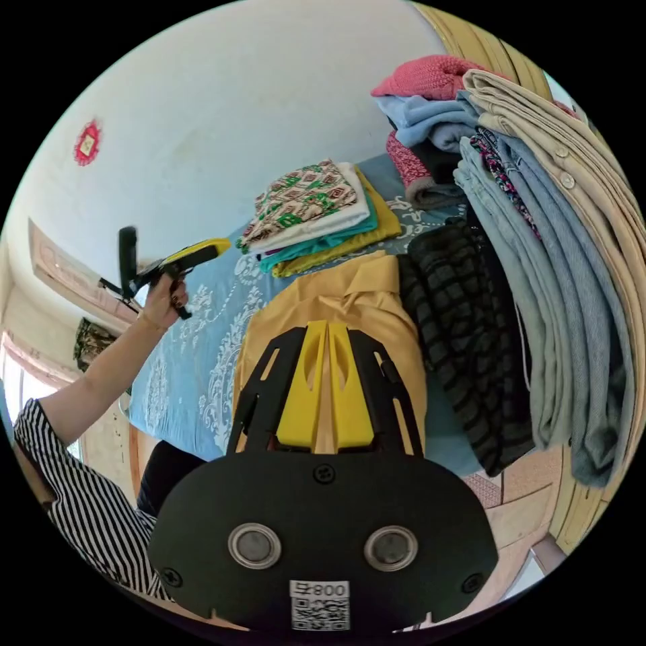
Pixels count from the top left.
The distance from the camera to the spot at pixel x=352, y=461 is forty-seven millimetres.
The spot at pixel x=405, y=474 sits forty-three millimetres from the camera.
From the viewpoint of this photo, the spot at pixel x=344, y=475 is forty-four millimetres away.
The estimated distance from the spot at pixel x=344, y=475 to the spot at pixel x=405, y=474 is eighteen millimetres.
